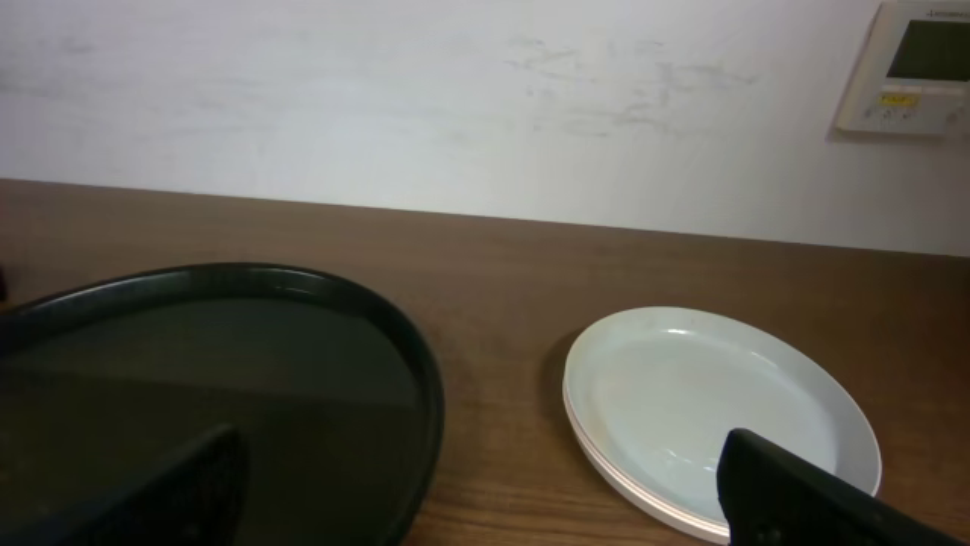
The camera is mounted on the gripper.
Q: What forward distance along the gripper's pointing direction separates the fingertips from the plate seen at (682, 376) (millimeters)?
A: Approx. 228 millimeters
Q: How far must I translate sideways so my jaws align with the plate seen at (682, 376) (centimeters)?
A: Right by 14.9 centimeters
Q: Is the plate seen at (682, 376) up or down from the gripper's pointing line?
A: Down
